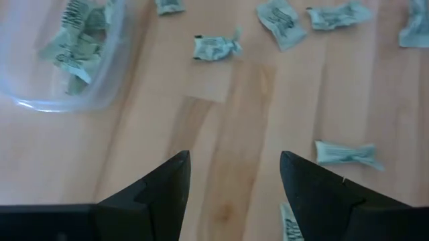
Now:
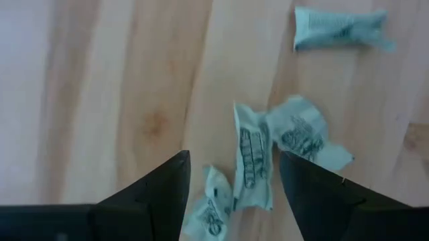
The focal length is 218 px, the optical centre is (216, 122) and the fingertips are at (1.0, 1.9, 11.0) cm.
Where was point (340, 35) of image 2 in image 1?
[346, 160]
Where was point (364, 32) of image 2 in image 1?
[362, 158]
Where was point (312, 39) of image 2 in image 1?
[328, 161]
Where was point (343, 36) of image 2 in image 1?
[349, 161]
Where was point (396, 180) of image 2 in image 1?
out of view
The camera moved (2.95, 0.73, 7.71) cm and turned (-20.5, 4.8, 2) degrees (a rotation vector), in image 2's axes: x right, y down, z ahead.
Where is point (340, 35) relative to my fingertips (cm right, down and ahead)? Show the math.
In image 1: (346, 160)
Lens distortion: too large to triangulate
Estimated depth ≈ 11.5 cm
Right of the camera = (x - centre x) · depth / focal length = (340 - 216) · 11.5 / 218 = 6.5 cm
Down from the camera = (y - centre y) · depth / focal length = (35 - 122) · 11.5 / 218 = -4.6 cm
From the fingertips = (right, down, depth) - fingertips = (6.5, -4.6, 11.5) - (1.0, 1.9, 11.0) = (5.5, -6.5, 0.5) cm
Would the fingertips close on that exact spot? no
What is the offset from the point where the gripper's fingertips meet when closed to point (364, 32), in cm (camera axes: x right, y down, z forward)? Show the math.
In image 1: (362, 158)
Lens distortion: small
Without the rotation = (362, 158) rotated by (20.5, -4.8, -2) degrees = (338, 75)
Shift in y = 75 - 32 = 43 px
Pixels from centre = 75 - 122 = -47 px
Depth = (focal length · move down - pixels from centre · move ahead) / shift = (218 · 0.73 - (-47) · 7.71) / 43 = (159.14 - (-362.37)) / 43 = 521.51 / 43 = 12.1 cm
Right of the camera = (x - centre x) · depth / focal length = (364 - 216) · 12.1 / 218 = 8.2 cm
Down from the camera = (y - centre y) · depth / focal length = (32 - 122) · 12.1 / 218 = -5.0 cm
From the fingertips = (right, down, depth) - fingertips = (8.2, -5.0, 12.1) - (1.0, 1.9, 11.0) = (7.2, -6.9, 1.1) cm
Would the fingertips close on that exact spot? no
